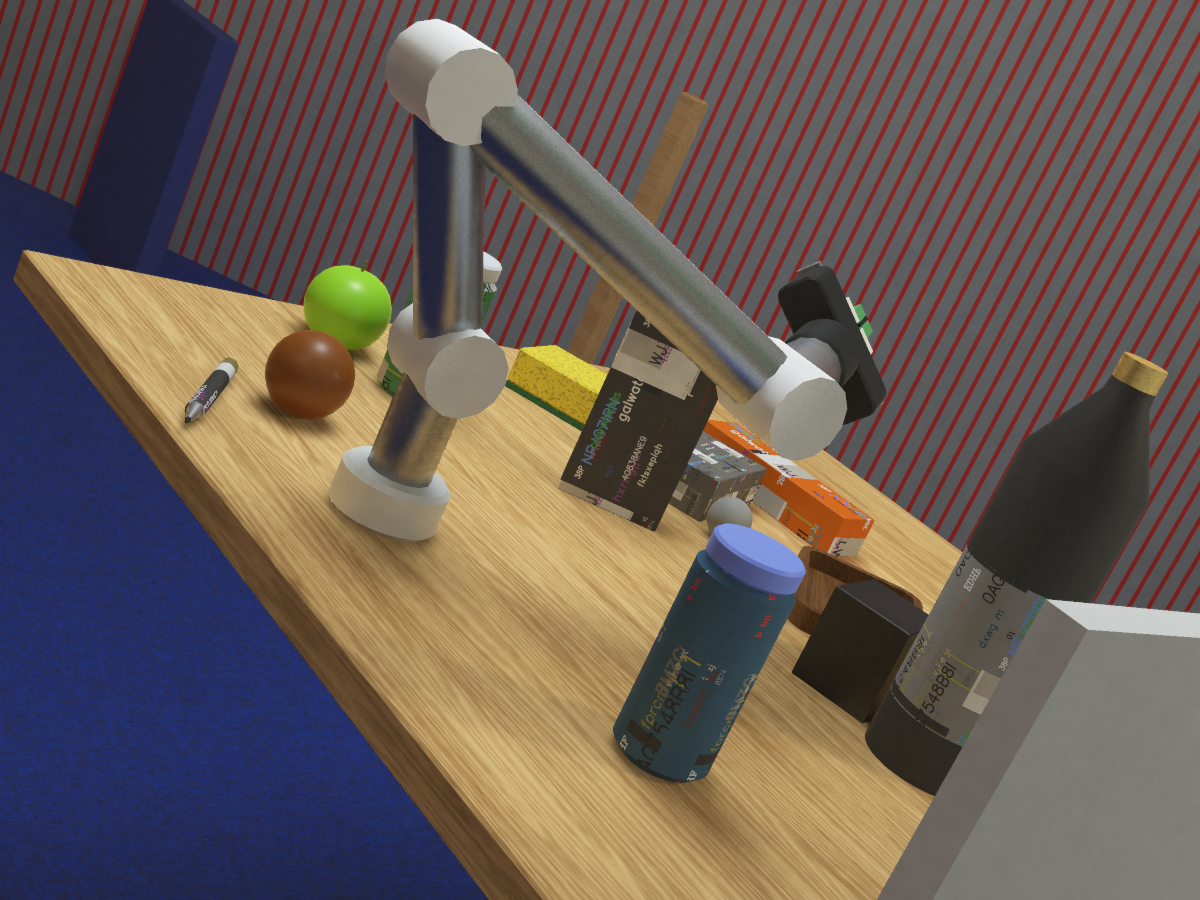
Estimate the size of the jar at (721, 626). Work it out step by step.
True size: about 15.1 cm
Opposite edges: (649, 772), (767, 536)
Size in pixels = sqrt((767 - 649)^2 + (772 - 536)^2) = 264 px
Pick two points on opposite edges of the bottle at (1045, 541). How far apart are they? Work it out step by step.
True size: about 31.3 cm
Opposite edges: (908, 782), (1148, 362)
Size in pixels = sqrt((1148 - 908)^2 + (782 - 362)^2) = 484 px
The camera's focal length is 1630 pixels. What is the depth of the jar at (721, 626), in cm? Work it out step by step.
Distance from the camera = focal length * true size / size in pixels = 1630 * 15.1 / 264 = 93.2 cm
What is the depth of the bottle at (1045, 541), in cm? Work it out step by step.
Distance from the camera = focal length * true size / size in pixels = 1630 * 31.3 / 484 = 105.4 cm
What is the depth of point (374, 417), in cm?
130.1
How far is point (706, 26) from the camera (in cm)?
367.5
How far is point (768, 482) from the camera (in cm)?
151.1
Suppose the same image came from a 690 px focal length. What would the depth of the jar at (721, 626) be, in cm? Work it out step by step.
Distance from the camera = focal length * true size / size in pixels = 690 * 15.1 / 264 = 39.5 cm
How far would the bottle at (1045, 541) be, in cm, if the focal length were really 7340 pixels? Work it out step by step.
Distance from the camera = focal length * true size / size in pixels = 7340 * 31.3 / 484 = 474.7 cm
